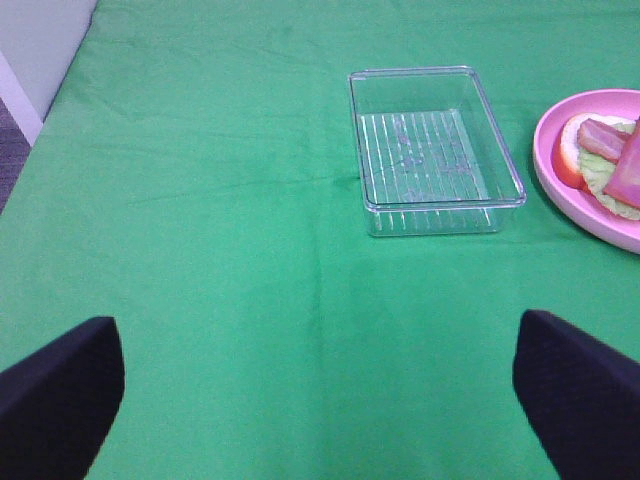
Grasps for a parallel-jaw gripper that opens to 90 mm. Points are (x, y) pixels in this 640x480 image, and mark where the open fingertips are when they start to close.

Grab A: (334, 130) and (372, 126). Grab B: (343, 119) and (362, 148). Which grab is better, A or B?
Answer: A

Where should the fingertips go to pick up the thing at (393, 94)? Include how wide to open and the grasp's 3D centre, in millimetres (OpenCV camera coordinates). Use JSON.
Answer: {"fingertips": [[452, 121], [511, 144]], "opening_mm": 63, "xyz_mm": [165, -86, 501]}

